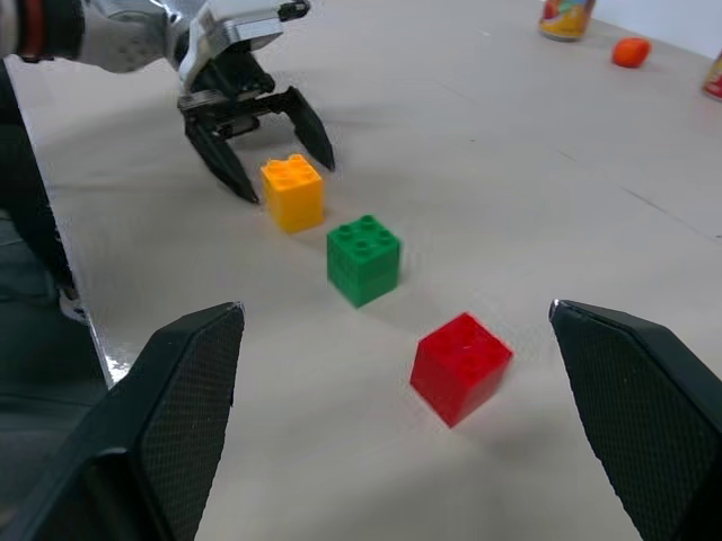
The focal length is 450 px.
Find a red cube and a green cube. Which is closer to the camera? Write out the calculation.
Red cube: at (463, 361), depth ≈ 18.9 cm
Green cube: at (364, 250), depth ≈ 23.4 cm
Compare the depths: 18.9 < 23.4
Answer: red cube
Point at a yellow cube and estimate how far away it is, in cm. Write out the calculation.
Position in the image: (291, 180)
Edges: (286, 161), (303, 228)
Size in the image = √((303 - 286)² + (228 - 161)²) = 69 px
Real size ≈ 4.5 cm
Distance = focal length × real size / size in the image = 450 × 4.5 / 69 = 29.3 cm
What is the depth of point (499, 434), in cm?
20.3
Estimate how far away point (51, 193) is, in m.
0.315
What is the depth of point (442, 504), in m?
0.180
